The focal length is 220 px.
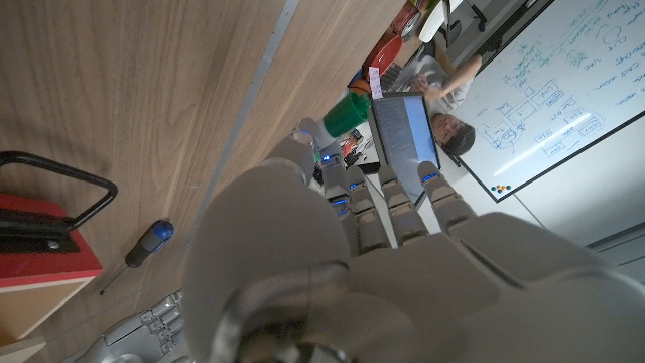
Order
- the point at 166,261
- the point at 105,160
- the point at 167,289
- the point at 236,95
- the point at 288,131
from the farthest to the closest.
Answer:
the point at 167,289 > the point at 166,261 > the point at 288,131 > the point at 236,95 > the point at 105,160

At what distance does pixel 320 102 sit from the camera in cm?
49.4

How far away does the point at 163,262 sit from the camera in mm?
562

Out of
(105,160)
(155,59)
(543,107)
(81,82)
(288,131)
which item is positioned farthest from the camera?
(543,107)

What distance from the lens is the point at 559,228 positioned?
5.535 ft

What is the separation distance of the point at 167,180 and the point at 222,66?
191mm

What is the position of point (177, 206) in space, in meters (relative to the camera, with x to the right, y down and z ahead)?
(-0.272, 0.023, 0.416)

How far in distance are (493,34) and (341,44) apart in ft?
6.02

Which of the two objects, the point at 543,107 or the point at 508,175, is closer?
the point at 543,107

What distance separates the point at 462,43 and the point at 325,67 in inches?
77.68

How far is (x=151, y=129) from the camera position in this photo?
25.9 cm

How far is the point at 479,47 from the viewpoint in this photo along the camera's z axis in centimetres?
171.1

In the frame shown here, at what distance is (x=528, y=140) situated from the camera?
1508 mm

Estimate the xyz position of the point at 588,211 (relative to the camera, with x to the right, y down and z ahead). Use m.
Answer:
(1.877, 0.122, 1.586)

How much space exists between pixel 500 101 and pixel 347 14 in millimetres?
1711

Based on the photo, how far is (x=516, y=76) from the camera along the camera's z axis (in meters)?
1.46

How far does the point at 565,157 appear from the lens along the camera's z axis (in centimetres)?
144.1

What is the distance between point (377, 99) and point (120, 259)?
0.68 metres

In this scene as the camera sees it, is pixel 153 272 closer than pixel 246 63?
No

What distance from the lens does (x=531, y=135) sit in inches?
58.83

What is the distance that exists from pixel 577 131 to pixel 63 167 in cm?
218.0

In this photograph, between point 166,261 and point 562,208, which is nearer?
point 166,261

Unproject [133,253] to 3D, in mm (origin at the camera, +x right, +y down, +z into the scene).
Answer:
(-350, 103, 411)
